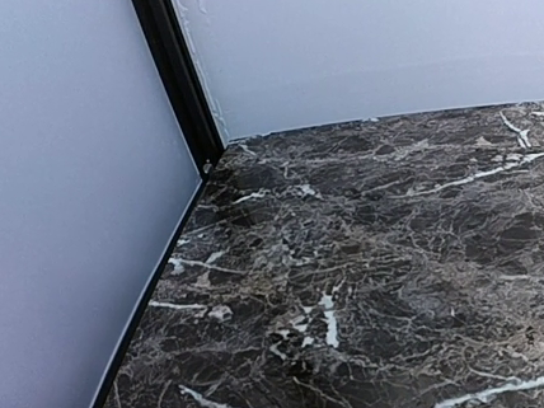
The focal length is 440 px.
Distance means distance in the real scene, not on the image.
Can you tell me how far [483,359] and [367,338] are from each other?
0.062 m

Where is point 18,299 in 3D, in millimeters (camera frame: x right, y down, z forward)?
(-157, 56, 234)

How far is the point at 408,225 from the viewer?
0.927 ft

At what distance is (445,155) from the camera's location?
13.26 inches

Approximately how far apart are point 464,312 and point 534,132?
8.19 inches

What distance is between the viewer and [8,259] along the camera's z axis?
0.762ft

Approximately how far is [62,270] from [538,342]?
295 mm

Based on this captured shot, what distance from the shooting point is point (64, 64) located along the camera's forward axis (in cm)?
30.4

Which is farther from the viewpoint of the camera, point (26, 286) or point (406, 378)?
point (26, 286)

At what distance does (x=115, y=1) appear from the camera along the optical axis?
37.3 cm

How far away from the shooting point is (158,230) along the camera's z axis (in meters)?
0.399

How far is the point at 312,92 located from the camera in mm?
456

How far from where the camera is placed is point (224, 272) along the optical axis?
0.978ft

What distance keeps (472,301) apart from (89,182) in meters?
0.282

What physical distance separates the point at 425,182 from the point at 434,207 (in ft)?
0.109

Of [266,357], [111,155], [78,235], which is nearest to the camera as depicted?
[266,357]

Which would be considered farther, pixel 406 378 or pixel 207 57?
pixel 207 57

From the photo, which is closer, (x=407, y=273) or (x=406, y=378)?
(x=406, y=378)

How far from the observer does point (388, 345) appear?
213 millimetres

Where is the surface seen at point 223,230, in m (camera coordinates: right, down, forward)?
(-0.038, 0.021, 0.339)

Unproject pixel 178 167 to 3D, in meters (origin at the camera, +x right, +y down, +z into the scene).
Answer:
(-0.099, -0.039, 0.455)

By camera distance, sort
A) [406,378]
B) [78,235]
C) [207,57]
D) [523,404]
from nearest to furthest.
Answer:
[523,404]
[406,378]
[78,235]
[207,57]

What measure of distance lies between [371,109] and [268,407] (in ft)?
1.114
